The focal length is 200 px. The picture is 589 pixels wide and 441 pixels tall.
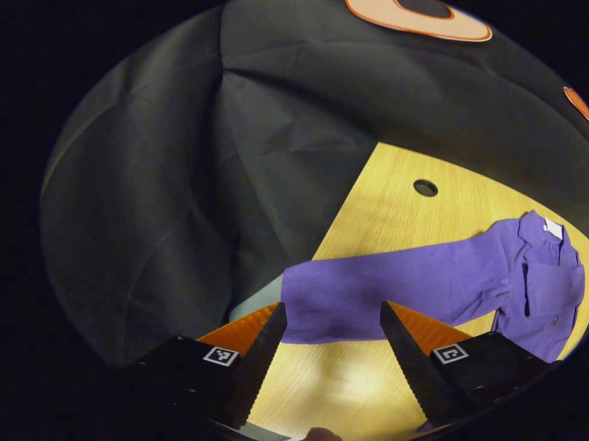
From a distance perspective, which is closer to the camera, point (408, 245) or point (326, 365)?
point (326, 365)

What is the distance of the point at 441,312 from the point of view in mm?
147

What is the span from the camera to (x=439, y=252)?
189 mm

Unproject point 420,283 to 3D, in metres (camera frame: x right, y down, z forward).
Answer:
(0.138, 0.082, 0.175)

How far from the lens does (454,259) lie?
0.177m

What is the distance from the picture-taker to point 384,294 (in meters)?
0.180

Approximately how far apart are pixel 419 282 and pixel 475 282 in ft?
0.278

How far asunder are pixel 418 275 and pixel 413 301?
0.035 metres

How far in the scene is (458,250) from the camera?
182mm

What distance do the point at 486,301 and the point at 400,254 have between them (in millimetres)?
142

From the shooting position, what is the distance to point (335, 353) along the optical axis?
156 mm

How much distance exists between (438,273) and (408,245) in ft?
0.184

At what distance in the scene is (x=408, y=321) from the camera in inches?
3.66

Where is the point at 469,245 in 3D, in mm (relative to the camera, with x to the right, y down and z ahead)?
(227, 37, 181)

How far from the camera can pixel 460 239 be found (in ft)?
0.633

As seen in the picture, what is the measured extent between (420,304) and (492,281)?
12.0cm

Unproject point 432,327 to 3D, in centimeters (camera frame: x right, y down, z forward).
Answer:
(7.8, 7.4, 7.8)

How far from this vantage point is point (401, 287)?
0.179 m
